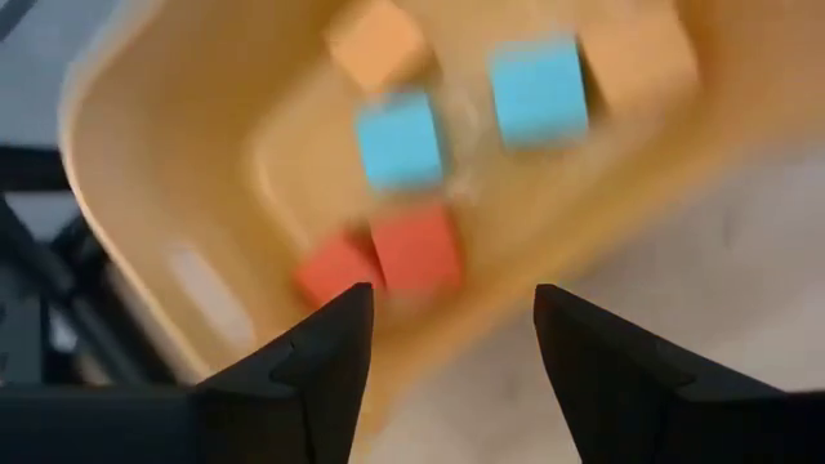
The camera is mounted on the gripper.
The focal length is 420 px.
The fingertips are 7.9 cm off the tabletop.
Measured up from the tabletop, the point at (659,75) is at 2.9 cm.
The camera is 18.5 cm above the tabletop.
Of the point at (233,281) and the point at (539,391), the point at (233,281) is higher.
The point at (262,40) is 3.4 cm above the tabletop.
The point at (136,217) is 6.0 cm above the tabletop.
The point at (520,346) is 0.0 cm above the tabletop.
